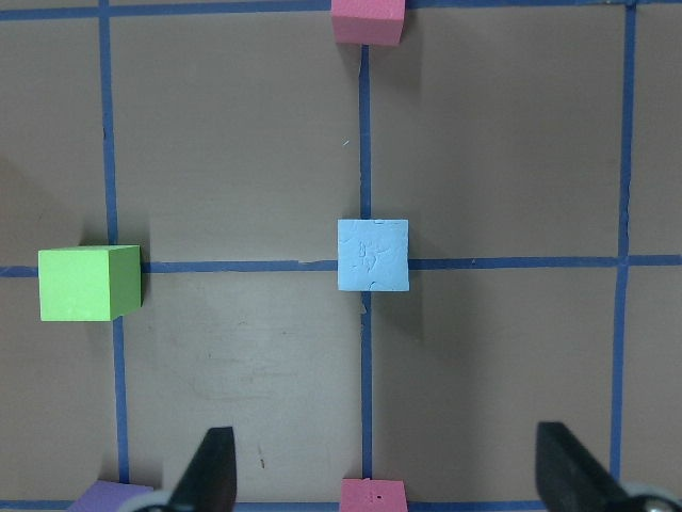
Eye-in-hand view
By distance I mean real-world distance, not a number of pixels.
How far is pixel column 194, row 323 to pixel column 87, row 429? Somewhere around 15.1 cm.
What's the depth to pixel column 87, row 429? Depth: 48.6 cm.
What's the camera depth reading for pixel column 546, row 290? Roughly 46.7 cm from the viewpoint.
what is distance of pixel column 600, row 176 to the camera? About 45.9 cm.
